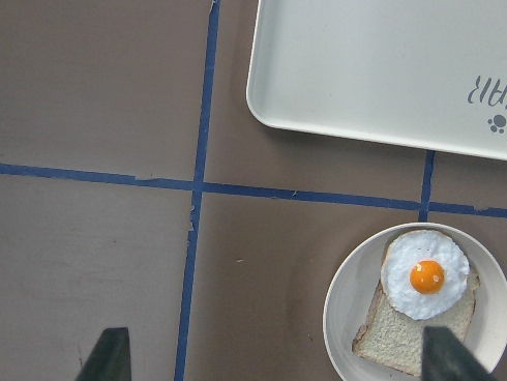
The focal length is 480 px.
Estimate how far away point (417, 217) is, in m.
0.51
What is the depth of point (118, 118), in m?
0.48
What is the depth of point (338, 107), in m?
0.49
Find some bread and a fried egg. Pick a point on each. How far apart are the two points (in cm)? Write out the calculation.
Bread: at (389, 341), depth ≈ 49.7 cm
Fried egg: at (425, 266), depth ≈ 48.0 cm
Gap across the image ≈ 8.6 cm
Depth gap = 49.7 - 48.0 = 1.7 cm
Straight-line distance = sqrt(gap across the image^2 + depth gap^2) = sqrt(8.6^2 + 1.7^2) = 8.8 cm
